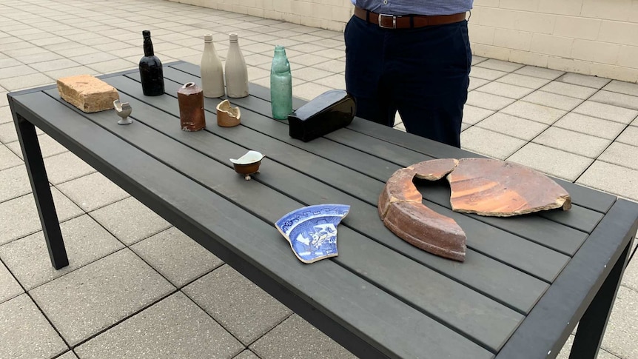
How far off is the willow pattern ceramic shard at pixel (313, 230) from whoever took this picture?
165cm

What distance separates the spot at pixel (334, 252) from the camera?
160cm

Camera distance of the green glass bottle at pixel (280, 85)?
220cm

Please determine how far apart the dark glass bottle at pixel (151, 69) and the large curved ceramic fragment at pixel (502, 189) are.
127cm

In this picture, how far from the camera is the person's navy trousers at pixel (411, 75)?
236cm

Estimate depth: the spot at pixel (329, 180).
188cm

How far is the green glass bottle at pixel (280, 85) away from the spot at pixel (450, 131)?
63cm

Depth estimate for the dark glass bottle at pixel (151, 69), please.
243cm

